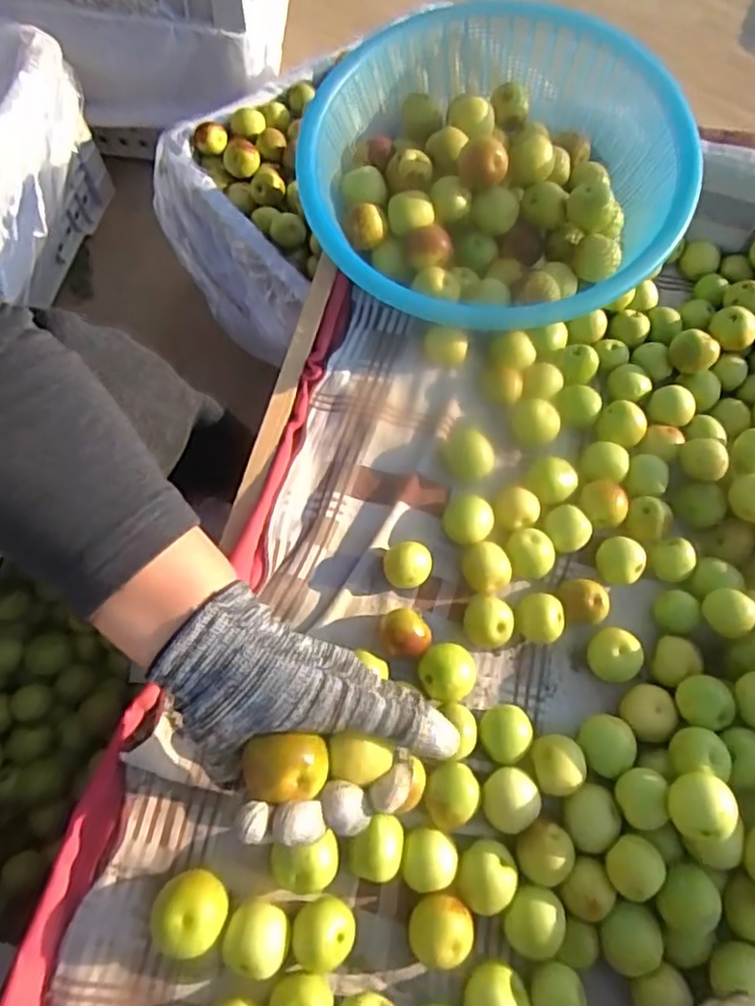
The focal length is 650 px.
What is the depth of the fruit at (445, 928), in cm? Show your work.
Opposite edges: (442, 893), (442, 971)
True span ≈ 4.3 cm
Span in pixels = 971 - 893 = 78 px
Distance = focal length * true span / span in pixels = 650 * 4.3 / 78 = 35.8 cm
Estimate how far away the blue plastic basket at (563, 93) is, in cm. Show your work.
Opposite edges: (295, 164), (702, 164)
True span ≈ 30.7 cm
Span in pixels = 702 - 295 = 407 px
Distance = focal length * true span / span in pixels = 650 * 30.7 / 407 = 49.0 cm
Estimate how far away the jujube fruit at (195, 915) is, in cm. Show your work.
Opposite edges: (191, 869), (191, 961)
True span ≈ 4.8 cm
Span in pixels = 961 - 869 = 92 px
Distance = focal length * true span / span in pixels = 650 * 4.8 / 92 = 33.9 cm
